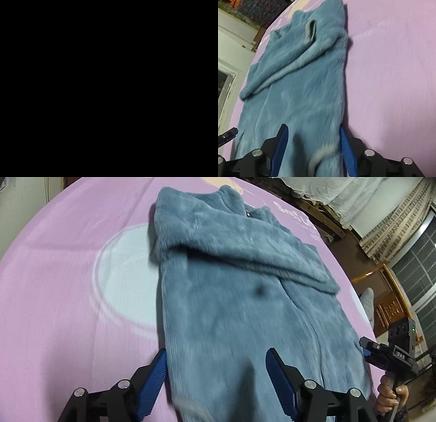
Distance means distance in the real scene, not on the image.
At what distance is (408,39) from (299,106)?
0.148 m

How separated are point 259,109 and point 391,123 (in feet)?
0.809

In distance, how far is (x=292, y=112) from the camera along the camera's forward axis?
0.528 feet

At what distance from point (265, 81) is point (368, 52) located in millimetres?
211

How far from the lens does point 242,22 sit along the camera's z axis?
124.0 cm

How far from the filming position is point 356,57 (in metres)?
0.157

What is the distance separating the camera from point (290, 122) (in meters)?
0.150

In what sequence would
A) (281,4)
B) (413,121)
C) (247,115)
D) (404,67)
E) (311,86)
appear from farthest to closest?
(281,4) > (247,115) > (311,86) > (404,67) > (413,121)

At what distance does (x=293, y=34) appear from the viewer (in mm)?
241

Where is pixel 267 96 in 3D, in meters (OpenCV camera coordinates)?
(-0.117, 0.015, 0.245)

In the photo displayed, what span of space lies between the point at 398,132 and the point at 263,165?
3.90 inches

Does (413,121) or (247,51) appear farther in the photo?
(247,51)

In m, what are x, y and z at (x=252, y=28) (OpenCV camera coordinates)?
(-0.895, -0.761, 1.346)

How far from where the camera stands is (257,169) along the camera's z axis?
0.057 m

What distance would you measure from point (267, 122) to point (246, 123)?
133 millimetres

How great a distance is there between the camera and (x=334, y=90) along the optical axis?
135 mm

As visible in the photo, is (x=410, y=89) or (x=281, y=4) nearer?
(x=410, y=89)

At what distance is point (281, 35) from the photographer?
32.8 cm

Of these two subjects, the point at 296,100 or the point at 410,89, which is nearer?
the point at 410,89

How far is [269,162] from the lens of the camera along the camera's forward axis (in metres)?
0.066

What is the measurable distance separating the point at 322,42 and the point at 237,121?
440 mm

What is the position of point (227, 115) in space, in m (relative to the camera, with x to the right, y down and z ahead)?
(-0.950, 0.258, 1.004)

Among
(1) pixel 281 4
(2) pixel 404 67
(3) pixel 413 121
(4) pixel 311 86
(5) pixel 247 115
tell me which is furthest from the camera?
(1) pixel 281 4
